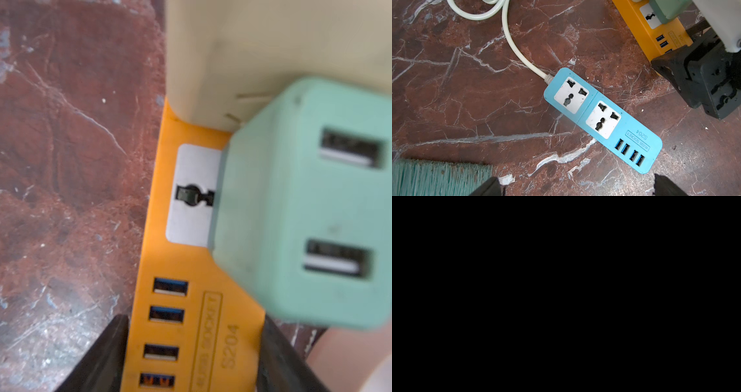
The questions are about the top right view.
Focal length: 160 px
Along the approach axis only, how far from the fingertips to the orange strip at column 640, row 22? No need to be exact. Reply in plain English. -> The forward distance from the fingertips along the gripper's pointing direction to the orange strip at column 640, row 22 is 18 cm.
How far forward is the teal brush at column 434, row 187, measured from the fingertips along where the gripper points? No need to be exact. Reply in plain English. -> Counting only the direction the gripper points, the teal brush at column 434, row 187 is ahead of the jaw tips by 6 cm.
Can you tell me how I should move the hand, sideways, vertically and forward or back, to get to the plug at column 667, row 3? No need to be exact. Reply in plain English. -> From the current fingertip position, the plug at column 667, row 3 is reached by moving 11 cm right, 10 cm up and 16 cm forward.
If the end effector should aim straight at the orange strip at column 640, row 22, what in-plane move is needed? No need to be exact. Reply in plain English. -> The horizontal and vertical correction to target the orange strip at column 640, row 22 is 9 cm right and 8 cm up.
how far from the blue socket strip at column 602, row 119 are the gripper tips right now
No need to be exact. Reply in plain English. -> The separation between the fingertips and the blue socket strip at column 602, row 119 measures 11 cm.
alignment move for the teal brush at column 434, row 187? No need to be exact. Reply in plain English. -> The in-plane displacement between the gripper axis and the teal brush at column 434, row 187 amounts to 18 cm left and 10 cm down.
